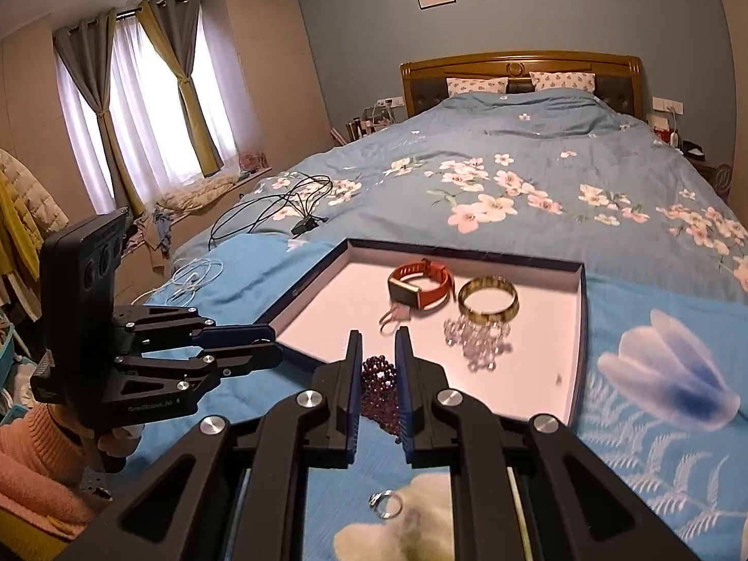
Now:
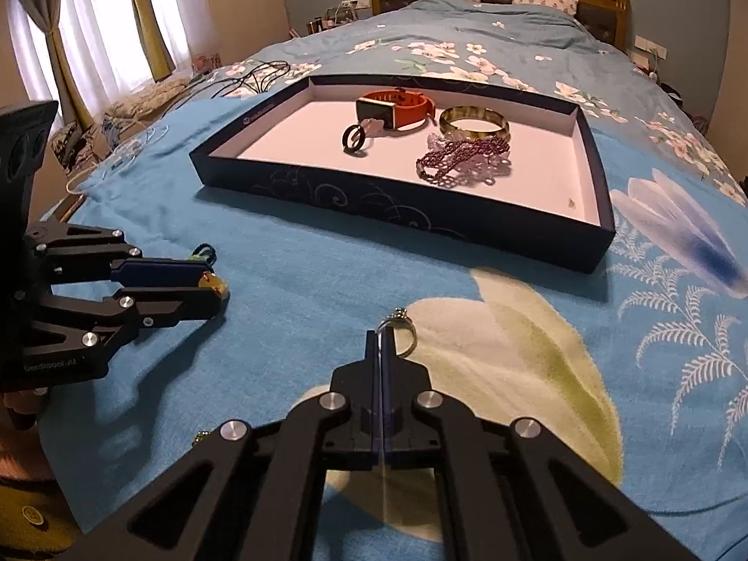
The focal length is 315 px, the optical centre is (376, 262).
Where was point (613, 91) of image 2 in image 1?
[635, 178]
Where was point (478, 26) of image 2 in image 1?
[506, 125]
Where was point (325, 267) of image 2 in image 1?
[361, 444]
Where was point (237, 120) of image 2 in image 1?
[287, 292]
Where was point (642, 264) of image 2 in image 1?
[613, 427]
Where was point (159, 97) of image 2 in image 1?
[208, 194]
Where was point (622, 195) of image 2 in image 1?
[612, 357]
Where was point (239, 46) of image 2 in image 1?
[283, 144]
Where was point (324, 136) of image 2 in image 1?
[362, 311]
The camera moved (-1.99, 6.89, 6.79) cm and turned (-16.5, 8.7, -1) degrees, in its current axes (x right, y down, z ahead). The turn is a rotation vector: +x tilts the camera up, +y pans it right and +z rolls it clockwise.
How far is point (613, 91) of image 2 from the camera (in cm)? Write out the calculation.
Same point in image 1: (635, 178)
Lens distortion: too large to triangulate
Depth by eye: about 61.6 cm
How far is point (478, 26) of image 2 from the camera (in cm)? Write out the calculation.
Same point in image 1: (506, 125)
Lens distortion: too large to triangulate
Depth by eye: about 101.5 cm
